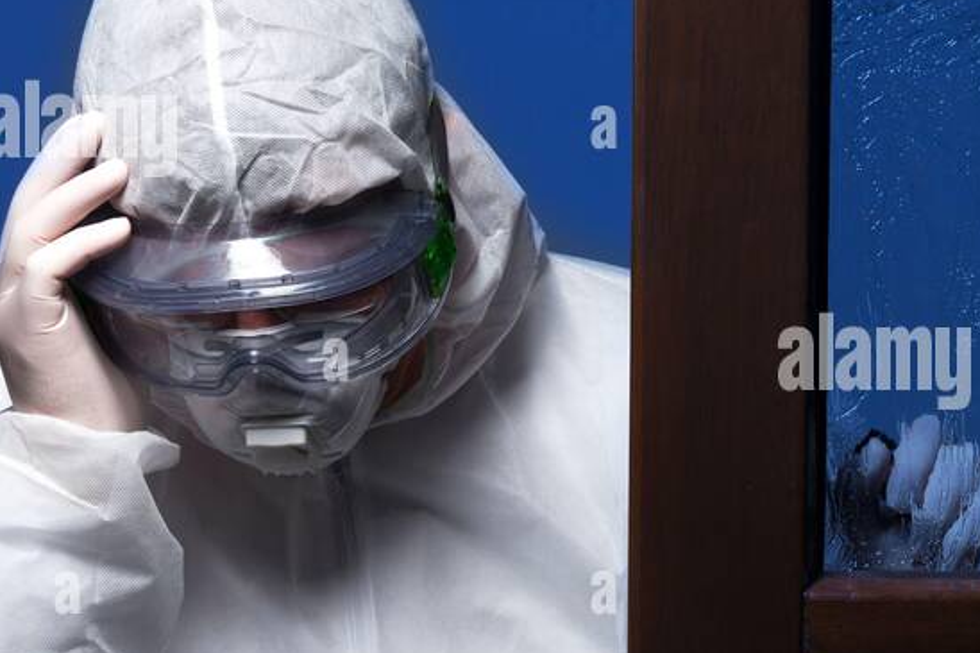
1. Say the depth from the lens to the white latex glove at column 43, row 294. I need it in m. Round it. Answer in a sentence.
That's 1.5 m.
